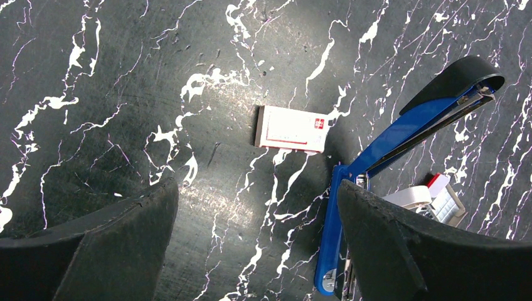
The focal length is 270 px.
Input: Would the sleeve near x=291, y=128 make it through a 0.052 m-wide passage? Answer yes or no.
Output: yes
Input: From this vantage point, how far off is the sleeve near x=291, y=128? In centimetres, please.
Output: 26 cm
